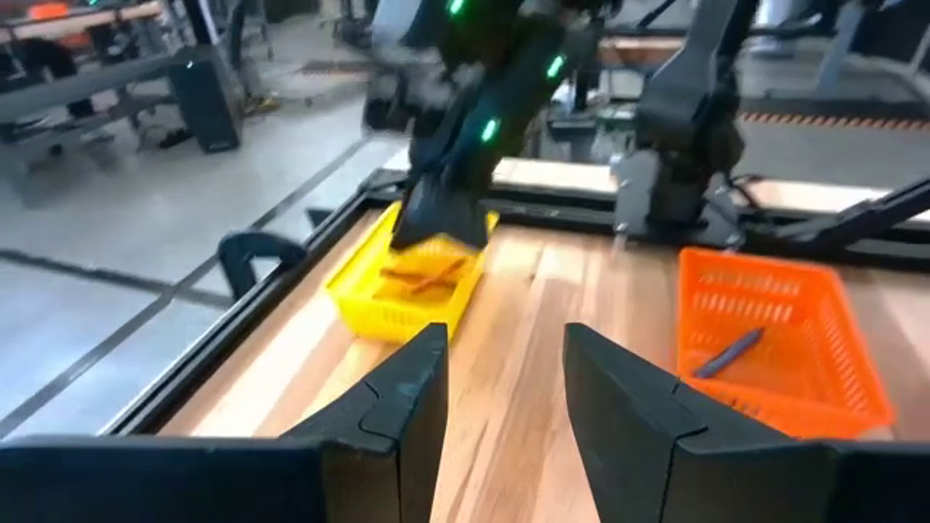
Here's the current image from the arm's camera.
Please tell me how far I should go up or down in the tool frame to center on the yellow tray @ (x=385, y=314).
down by 11.1cm
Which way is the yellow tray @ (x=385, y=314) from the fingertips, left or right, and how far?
left by 7.7cm
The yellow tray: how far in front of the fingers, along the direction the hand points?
about 24.5cm
